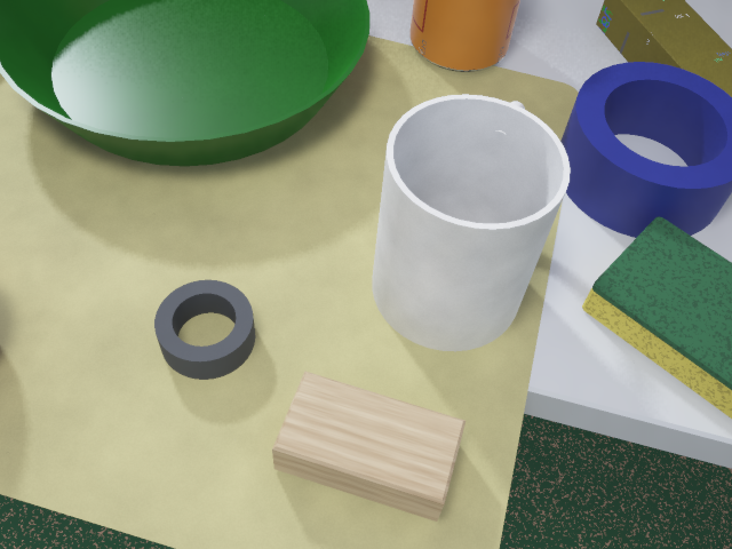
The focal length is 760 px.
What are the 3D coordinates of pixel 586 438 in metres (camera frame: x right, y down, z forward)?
(0.401, 0.299, 1.369)

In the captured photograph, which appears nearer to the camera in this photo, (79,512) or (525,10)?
(79,512)

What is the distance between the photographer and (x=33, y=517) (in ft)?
4.062

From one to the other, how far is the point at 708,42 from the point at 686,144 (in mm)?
88

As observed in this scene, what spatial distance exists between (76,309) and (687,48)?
435mm

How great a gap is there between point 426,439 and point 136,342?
0.162m

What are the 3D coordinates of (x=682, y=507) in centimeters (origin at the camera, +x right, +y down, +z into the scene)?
(55.1, 40.5, 130.3)

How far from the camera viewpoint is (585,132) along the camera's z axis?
44.8 centimetres

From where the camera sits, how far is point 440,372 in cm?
40.3

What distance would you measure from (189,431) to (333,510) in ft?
0.267

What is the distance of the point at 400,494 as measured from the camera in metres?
0.342

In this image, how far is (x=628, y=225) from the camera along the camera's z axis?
459 mm

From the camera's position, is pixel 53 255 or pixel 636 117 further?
pixel 636 117

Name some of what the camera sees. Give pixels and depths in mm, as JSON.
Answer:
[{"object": "block", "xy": [368, 445], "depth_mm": 348}, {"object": "sponge", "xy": [707, 323], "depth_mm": 399}]

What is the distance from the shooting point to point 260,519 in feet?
1.158

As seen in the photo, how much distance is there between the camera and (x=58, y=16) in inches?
21.02

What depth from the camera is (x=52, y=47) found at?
1.718 feet
